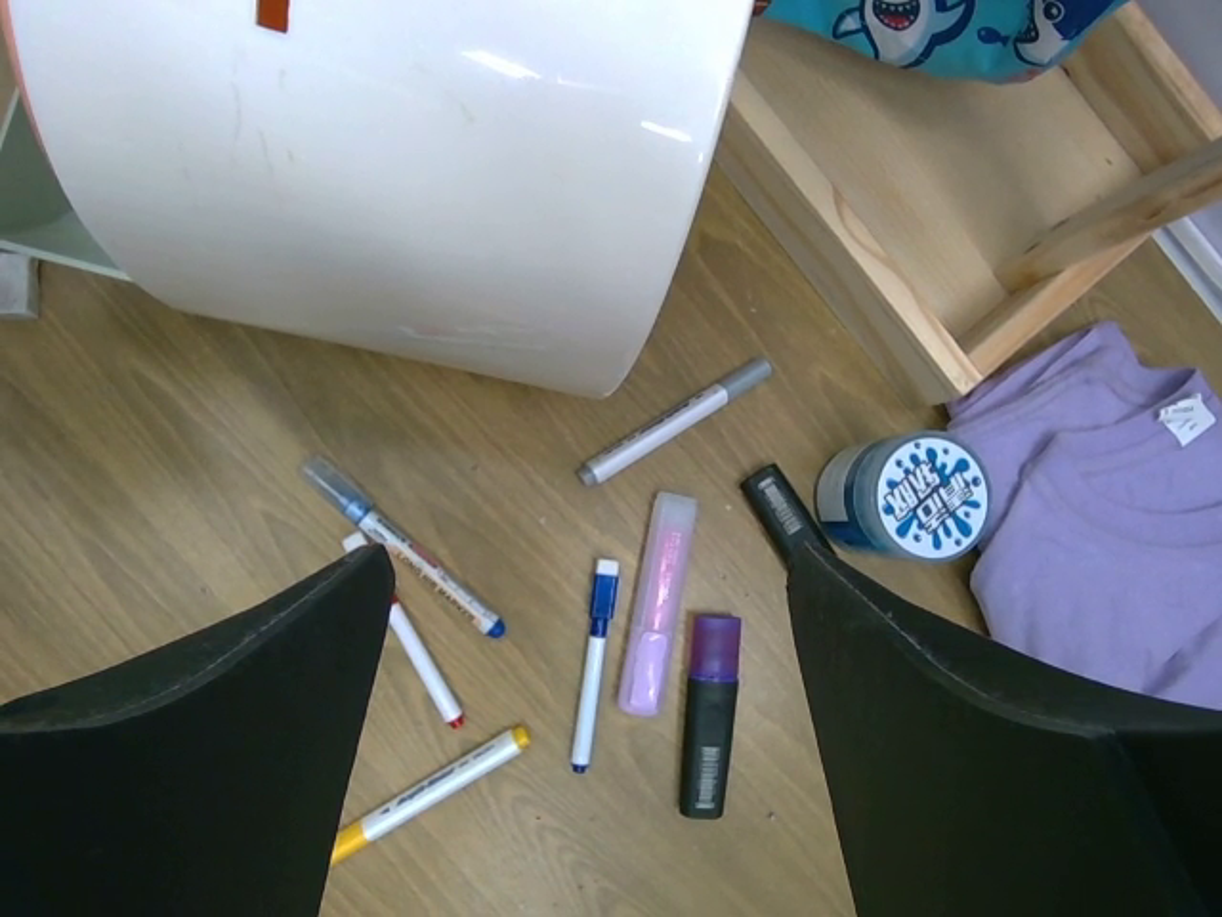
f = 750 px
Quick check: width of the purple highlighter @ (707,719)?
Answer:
Close to 2.6 centimetres.
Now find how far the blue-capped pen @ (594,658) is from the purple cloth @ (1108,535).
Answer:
About 29.4 centimetres.
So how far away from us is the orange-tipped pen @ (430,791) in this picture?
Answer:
Roughly 37.8 centimetres from the viewpoint.
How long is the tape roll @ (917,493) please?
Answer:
It's about 8.6 centimetres long.
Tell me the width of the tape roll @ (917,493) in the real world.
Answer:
Roughly 5.7 centimetres.
